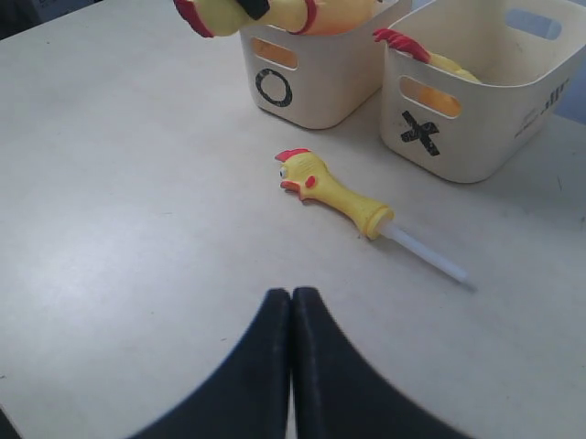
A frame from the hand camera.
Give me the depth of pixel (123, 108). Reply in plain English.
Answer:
The depth is 68.1 centimeters.
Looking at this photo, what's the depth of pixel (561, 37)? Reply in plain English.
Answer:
57.4 centimeters, roughly.
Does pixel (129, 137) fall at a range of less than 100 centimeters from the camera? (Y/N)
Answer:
Y
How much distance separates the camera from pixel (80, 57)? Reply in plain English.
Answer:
Looks like 79.3 centimeters.
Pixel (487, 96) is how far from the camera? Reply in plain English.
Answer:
That's 44.1 centimeters.
